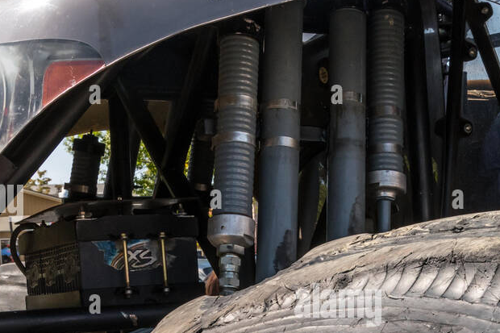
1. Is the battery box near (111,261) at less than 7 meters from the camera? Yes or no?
yes
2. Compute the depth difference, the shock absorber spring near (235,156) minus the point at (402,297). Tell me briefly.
Around 0.83 meters, I think.
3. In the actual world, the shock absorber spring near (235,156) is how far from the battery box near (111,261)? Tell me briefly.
I get 0.49 meters.
